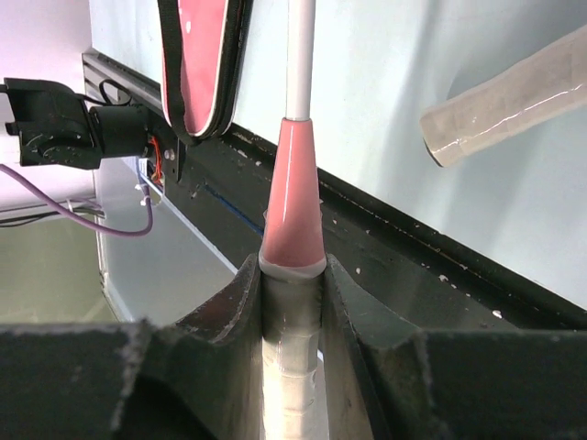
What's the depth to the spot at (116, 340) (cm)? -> 3.3 centimeters
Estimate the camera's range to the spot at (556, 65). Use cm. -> 13.1 centimeters
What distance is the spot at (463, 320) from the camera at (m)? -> 0.198 meters
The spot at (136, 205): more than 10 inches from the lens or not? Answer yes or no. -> yes
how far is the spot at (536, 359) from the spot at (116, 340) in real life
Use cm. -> 3.9 centimeters
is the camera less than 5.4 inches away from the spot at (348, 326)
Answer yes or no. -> yes
